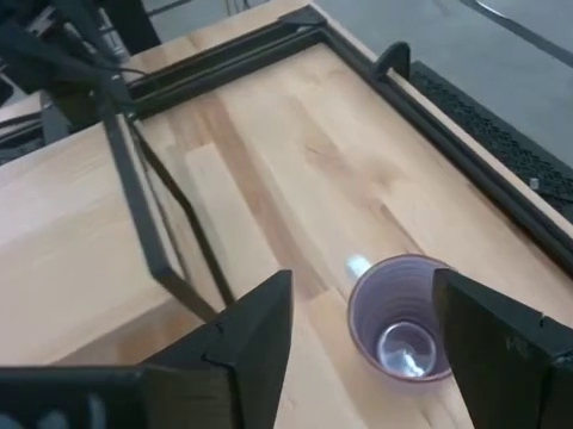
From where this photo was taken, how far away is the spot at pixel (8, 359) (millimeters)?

about 237 millimeters

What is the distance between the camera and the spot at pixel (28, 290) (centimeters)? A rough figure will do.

about 26 centimeters

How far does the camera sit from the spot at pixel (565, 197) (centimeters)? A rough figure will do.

about 64 centimeters

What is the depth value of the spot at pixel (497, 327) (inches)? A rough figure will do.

about 3 inches

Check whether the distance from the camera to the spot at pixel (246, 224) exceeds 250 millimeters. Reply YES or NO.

YES

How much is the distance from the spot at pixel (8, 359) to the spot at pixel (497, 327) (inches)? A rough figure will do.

about 11 inches

